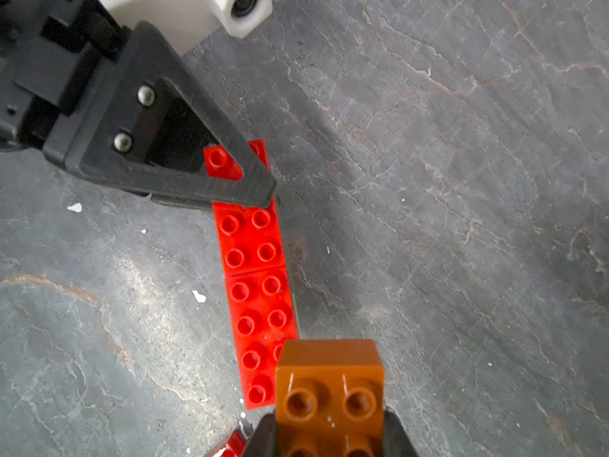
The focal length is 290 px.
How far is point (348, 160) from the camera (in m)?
0.240
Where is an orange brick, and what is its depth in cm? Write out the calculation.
Pixel: (329, 373)
Edge pixels: (276, 407), (383, 407)
Size in pixels = 383 - 276 = 107 px
Actual size: about 3.1 cm
Distance from the camera = focal length * actual size / size in pixels = 290 * 3.1 / 107 = 8.4 cm
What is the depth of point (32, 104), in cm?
11.2
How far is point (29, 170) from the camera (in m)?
0.230
